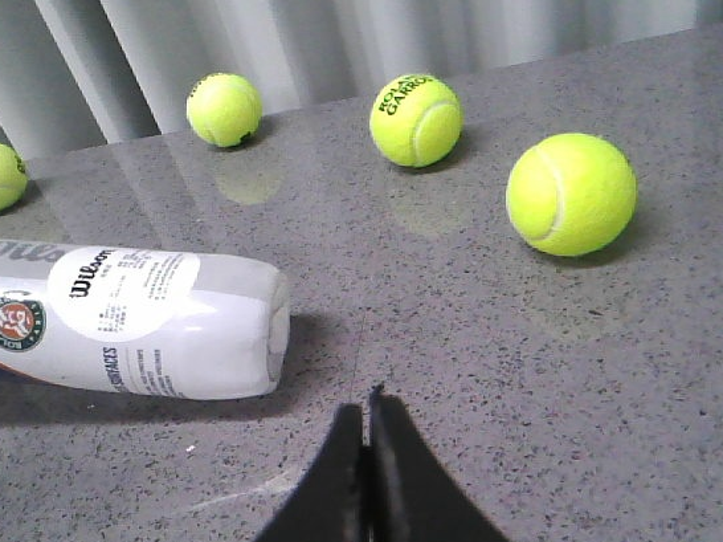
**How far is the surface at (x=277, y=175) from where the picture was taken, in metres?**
roughly 0.540 metres

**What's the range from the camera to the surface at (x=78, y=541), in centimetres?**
roughly 29.3 centimetres

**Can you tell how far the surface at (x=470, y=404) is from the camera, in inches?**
roughly 11.8 inches

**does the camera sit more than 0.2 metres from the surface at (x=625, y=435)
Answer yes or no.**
yes

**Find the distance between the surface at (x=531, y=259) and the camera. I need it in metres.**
roughly 0.370 metres

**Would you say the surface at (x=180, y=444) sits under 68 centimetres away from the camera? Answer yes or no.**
yes

